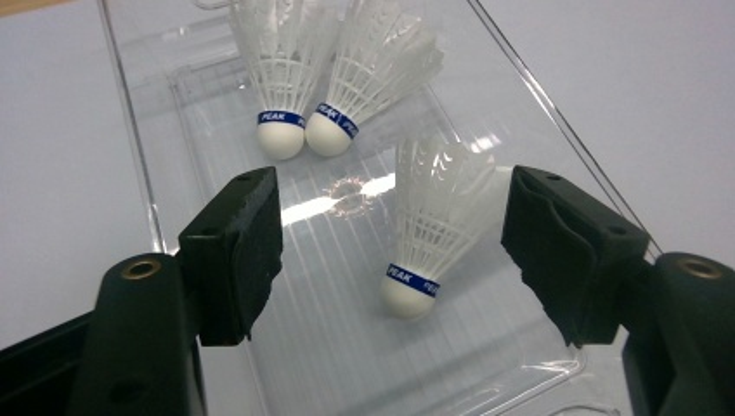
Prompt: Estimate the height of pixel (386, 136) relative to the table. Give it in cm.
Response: 0.0cm

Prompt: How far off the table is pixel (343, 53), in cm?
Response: 4.4cm

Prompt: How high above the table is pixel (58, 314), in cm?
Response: 0.0cm

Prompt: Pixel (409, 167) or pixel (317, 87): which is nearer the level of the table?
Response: pixel (317, 87)

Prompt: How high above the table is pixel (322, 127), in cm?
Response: 2.9cm

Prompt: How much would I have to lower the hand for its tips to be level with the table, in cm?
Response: 9.0cm

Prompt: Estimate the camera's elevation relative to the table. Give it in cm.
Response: 19.4cm

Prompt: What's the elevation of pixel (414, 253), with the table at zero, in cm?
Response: 3.5cm

